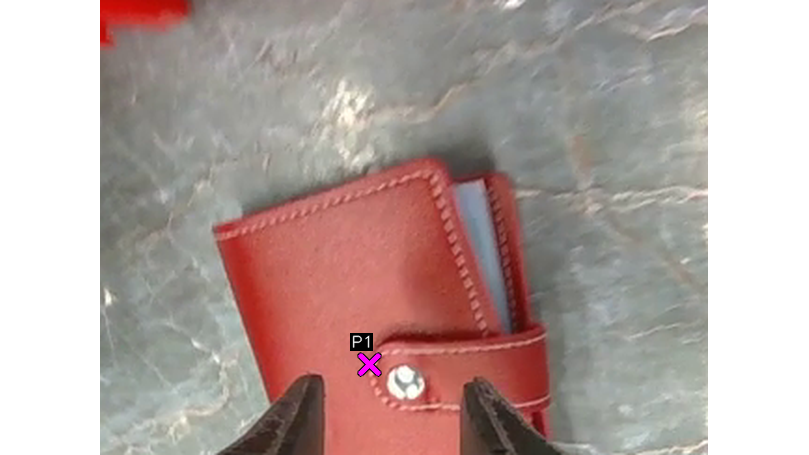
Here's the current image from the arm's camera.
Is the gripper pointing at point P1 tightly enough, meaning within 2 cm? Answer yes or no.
no
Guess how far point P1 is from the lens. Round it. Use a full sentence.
Looking through the camera, point P1 is about 19 cm away.
